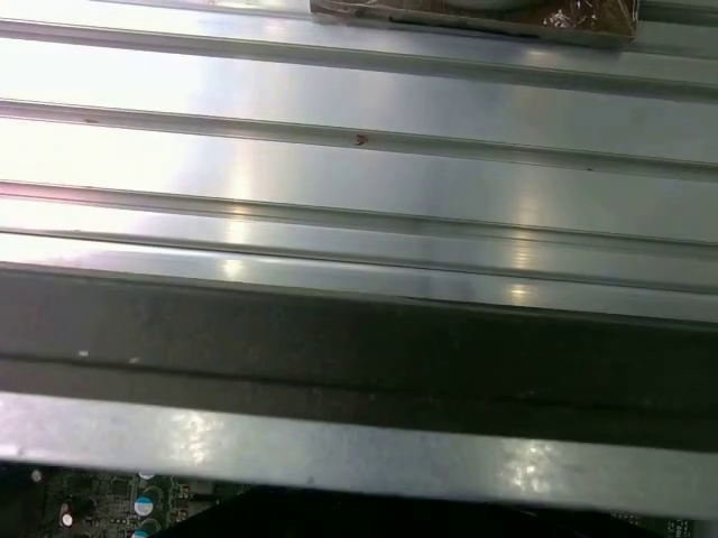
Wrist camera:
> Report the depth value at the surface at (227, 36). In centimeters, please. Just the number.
22
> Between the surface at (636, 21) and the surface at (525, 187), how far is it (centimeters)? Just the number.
10
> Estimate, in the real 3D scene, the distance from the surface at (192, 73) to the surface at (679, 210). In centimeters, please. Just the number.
26
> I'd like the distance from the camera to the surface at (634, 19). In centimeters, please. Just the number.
22
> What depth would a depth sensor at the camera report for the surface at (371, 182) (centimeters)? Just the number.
22
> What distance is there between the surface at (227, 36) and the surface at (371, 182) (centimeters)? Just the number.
10
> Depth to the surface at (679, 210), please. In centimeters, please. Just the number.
23
